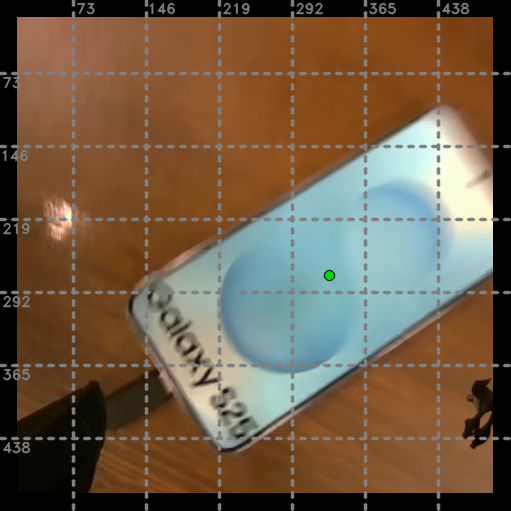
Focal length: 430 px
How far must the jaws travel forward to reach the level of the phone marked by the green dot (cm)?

Approx. 7.3 cm

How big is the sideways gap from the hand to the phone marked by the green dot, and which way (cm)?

0.6 cm to the right

